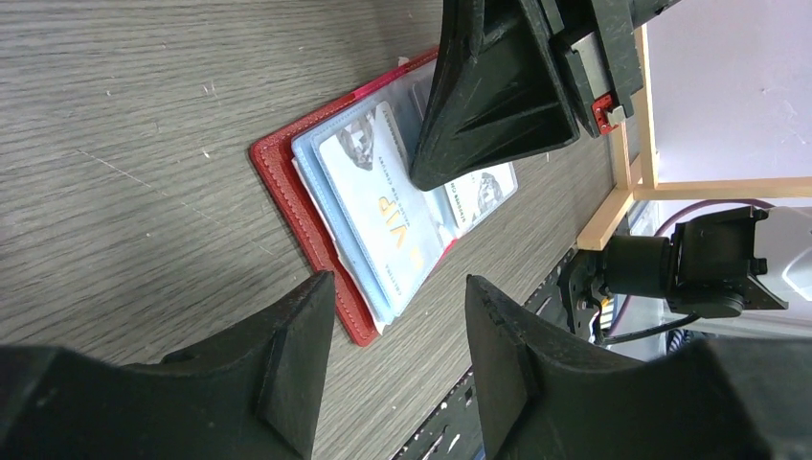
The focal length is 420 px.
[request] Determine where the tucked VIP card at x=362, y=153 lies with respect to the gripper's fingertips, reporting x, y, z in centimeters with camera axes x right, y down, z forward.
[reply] (-1.7, -5.3, 3.4)
